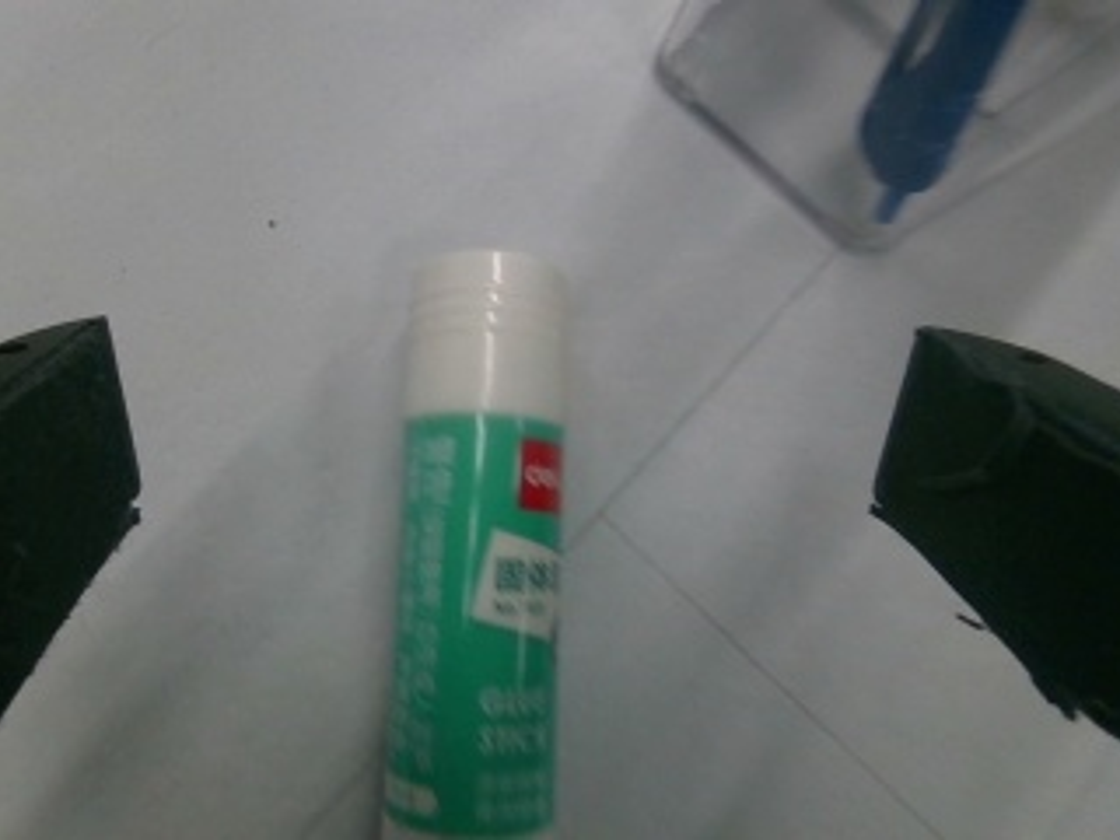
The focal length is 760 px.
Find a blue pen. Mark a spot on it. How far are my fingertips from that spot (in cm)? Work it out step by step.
Where the fingertips would meet: pixel (488, 387), depth ≈ 10.8 cm
Blue pen: pixel (936, 89), depth ≈ 11.7 cm
Ahead = object depth - fingertip depth = 11.7 - 10.8 = 0.9 cm
Right of the fingertips ≈ 7.0 cm
Down from the fingertips ≈ -4.7 cm
Distance = √(ahead² + right² + down²) = √(0.9² + 7.0² + (-4.7)²) = 8.5 cm
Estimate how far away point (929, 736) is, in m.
0.129
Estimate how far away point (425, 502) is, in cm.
10.7
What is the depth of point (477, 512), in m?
0.105
